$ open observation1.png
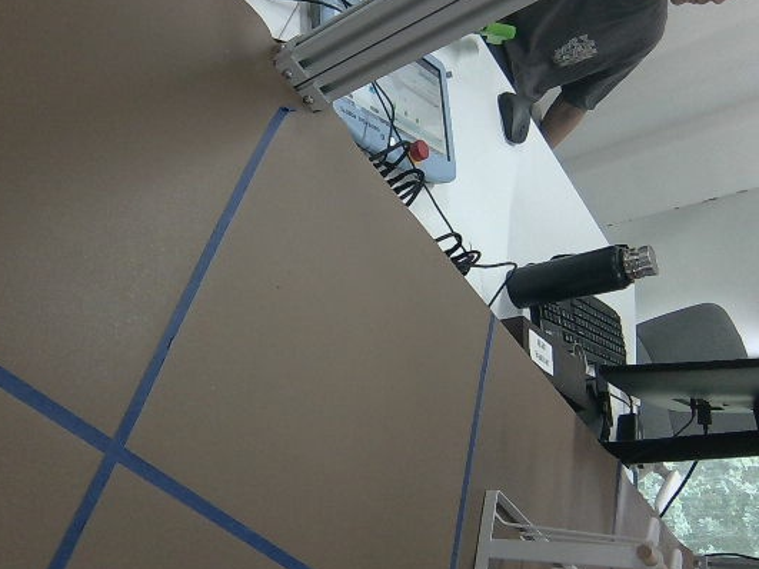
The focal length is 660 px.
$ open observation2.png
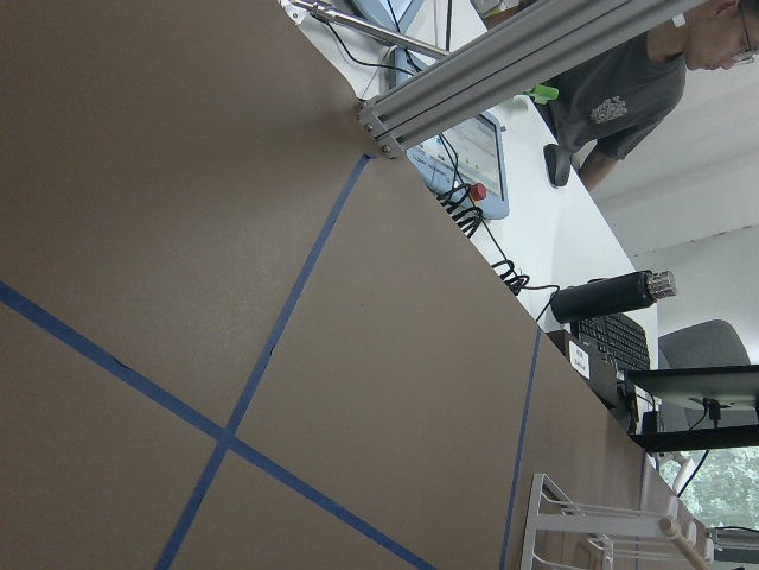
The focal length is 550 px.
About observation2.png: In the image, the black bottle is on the right.
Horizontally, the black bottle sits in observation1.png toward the right.
